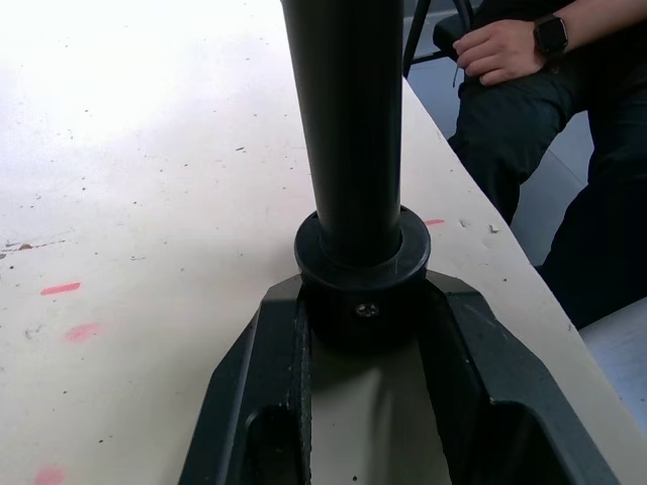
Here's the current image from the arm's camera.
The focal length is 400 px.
What's the range from the camera to the seated person seen at (526, 61)? Roughly is fine. Say it as you would aloud. Six hundred sixty millimetres.
the camera and the surface at (111, 253) less than 61 millimetres apart? True or false? False.
More than 50 millimetres between the camera and the surface at (622, 394)? True or false? True.
So how much further back is the surface at (116, 266) than the surface at (162, 400), then? Roughly is fine. Say it as you would aloud. Thirty millimetres.
How far into the scene is the surface at (47, 433), counting from the camera? Roughly is fine. Say it as you would aloud. Eighty-seven millimetres.
So is the surface at (453, 365) further from the camera than 90 millimetres, would you say? True or false? False.
Calculate the distance from the seated person seen at (526, 61) to the surface at (116, 266). Roughly is fine. Say it as you would aloud. Seven hundred forty-two millimetres.
